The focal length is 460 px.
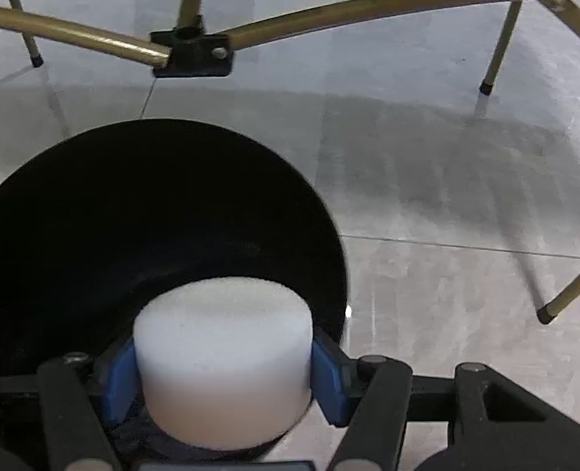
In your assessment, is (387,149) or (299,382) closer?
(299,382)

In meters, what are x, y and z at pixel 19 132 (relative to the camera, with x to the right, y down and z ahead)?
(-0.420, -0.164, 0.614)

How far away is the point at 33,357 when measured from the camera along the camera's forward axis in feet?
0.895

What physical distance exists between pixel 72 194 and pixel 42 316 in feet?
0.306

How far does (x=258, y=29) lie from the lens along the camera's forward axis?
0.239 meters

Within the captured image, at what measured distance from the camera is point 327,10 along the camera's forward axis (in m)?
0.227

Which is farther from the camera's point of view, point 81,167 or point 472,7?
point 472,7

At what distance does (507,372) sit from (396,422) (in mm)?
481

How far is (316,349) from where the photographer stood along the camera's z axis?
0.117 meters

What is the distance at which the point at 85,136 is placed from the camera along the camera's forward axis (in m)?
0.252

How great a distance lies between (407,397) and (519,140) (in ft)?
2.356

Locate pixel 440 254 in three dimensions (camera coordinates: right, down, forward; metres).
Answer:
(0.188, 0.024, 0.549)

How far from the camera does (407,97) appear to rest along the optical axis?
0.702 metres

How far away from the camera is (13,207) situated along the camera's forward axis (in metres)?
0.241

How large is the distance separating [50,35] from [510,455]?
0.276 metres

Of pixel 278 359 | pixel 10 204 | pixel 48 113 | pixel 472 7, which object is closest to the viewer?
pixel 278 359

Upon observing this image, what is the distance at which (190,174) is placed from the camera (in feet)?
0.947

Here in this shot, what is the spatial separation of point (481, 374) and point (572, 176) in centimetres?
71.6

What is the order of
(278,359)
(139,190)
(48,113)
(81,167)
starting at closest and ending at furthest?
(278,359) → (81,167) → (139,190) → (48,113)

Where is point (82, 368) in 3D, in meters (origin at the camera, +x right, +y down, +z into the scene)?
(-0.045, 0.030, 0.091)

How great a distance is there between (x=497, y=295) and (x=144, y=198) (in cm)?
43.3

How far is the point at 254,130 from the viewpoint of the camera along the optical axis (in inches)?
25.05

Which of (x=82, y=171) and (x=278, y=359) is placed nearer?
(x=278, y=359)
